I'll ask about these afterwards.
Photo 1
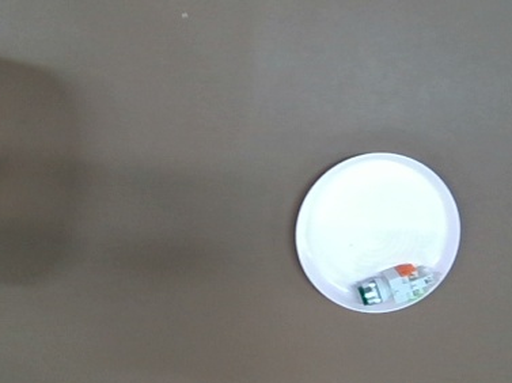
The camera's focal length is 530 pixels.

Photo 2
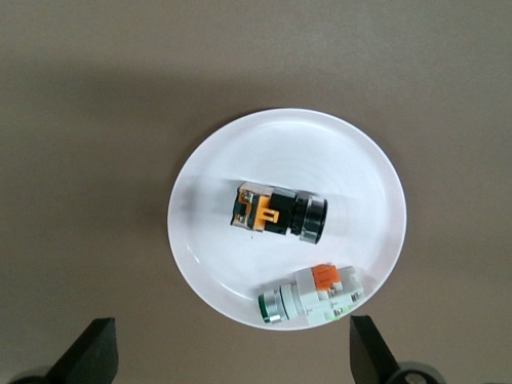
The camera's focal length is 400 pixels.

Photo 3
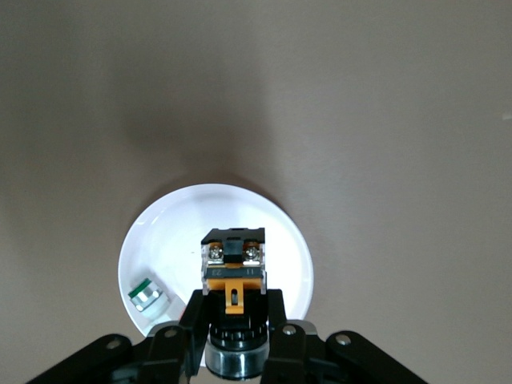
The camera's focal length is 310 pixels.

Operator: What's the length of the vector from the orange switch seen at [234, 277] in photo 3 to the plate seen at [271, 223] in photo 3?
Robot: 6.4 inches.
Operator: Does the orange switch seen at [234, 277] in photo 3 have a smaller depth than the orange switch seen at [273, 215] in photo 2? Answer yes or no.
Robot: Yes.
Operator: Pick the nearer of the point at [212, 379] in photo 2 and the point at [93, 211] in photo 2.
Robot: The point at [93, 211] in photo 2.
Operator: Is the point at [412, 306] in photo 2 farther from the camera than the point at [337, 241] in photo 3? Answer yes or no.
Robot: Yes.
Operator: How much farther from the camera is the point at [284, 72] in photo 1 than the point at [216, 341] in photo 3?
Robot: 17.5 inches.
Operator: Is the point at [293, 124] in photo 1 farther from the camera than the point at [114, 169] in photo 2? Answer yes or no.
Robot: Yes.
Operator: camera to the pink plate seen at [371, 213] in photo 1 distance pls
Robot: 23.7 inches.
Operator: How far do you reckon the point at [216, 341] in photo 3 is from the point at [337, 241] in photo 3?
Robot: 7.5 inches.
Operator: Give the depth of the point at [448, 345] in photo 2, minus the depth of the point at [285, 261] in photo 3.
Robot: 2.4 inches.
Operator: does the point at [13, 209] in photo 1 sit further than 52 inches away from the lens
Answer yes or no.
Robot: No.
